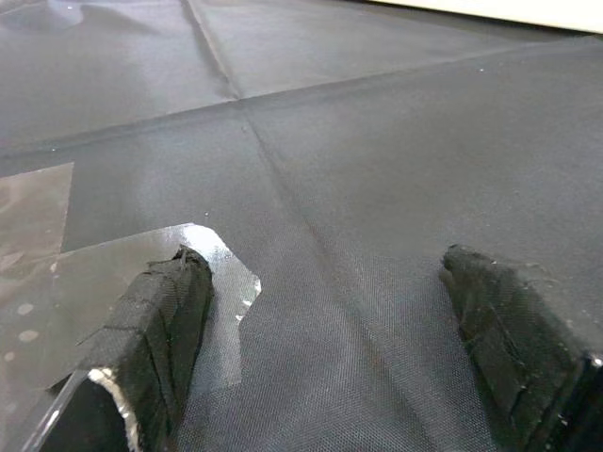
distance camera to the point at <17, 213>: 12.9 centimetres
depth diff the point at <476, 44> - the point at <284, 121>: 4.1 centimetres
estimated depth of the point at <460, 16>: 23.2 centimetres
the point at <494, 250> depth: 11.4 centimetres
the point at <183, 64> distance from lens: 20.4 centimetres
depth at the point at <296, 292>: 10.6 centimetres
